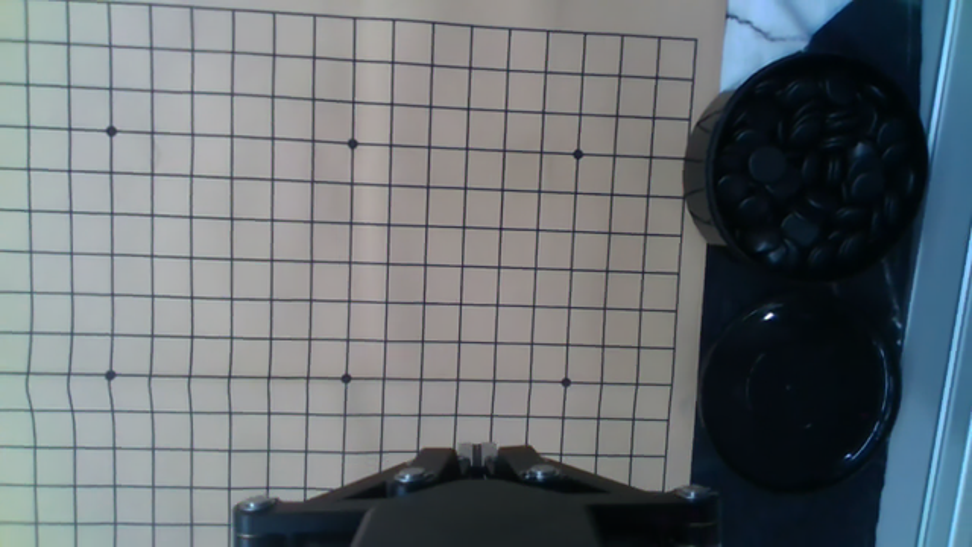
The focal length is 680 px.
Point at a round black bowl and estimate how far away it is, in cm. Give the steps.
Position in the image: (808, 152)
Endpoints: (758, 265), (860, 62)
Size in the image = sqrt((860 - 758)**2 + (265 - 62)**2) = 227 px
Physical size ~ 12.4 cm
Depth = focal length * physical size / size in the image = 680 * 12.4 / 227 = 37.1 cm
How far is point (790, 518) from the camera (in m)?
0.451
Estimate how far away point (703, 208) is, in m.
0.390
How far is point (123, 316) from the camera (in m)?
0.400
